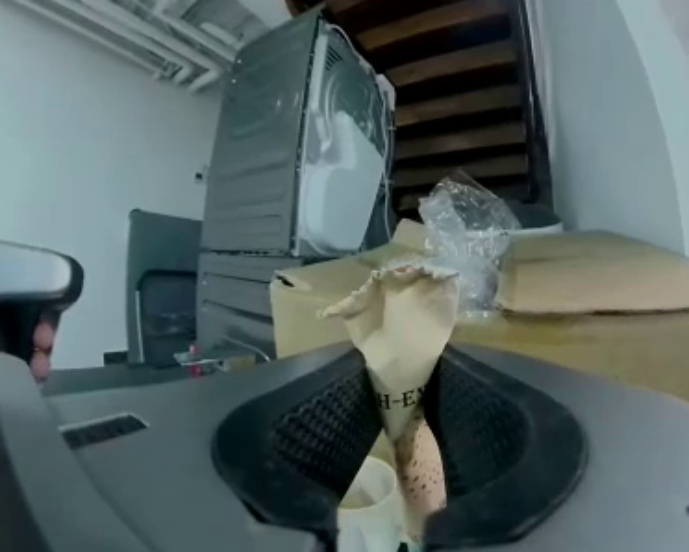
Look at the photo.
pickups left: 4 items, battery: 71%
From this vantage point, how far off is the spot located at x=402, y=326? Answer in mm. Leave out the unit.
102
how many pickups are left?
4 items
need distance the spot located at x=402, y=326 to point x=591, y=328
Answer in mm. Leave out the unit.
155
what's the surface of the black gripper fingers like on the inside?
They have a textured grid of small raised bumps or dimples.
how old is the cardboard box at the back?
Can't tell the box's age from a photo.
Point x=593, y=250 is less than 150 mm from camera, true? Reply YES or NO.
NO
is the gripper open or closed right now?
Closed on a paper piece
